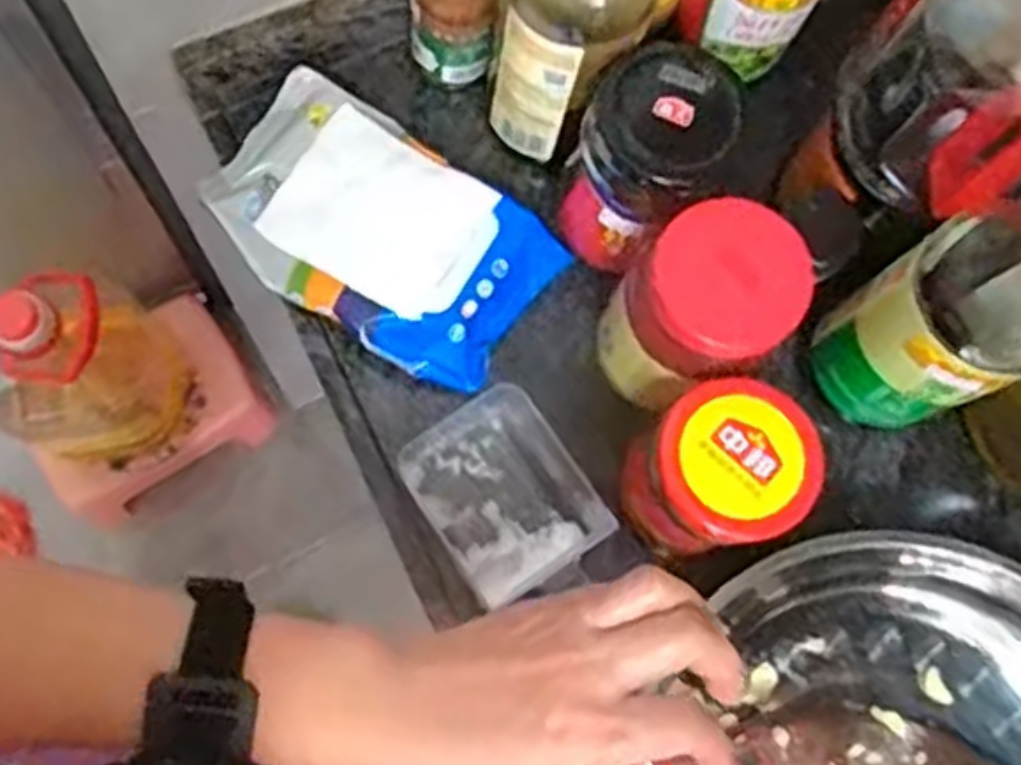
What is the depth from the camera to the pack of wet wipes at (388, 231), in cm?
54.4
